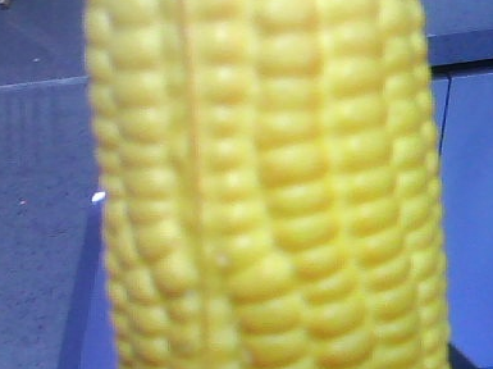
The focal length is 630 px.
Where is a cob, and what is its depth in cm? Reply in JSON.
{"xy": [265, 130], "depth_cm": 7.0}
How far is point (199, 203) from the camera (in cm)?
7.2
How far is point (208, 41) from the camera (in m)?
0.07
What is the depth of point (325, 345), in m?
0.08
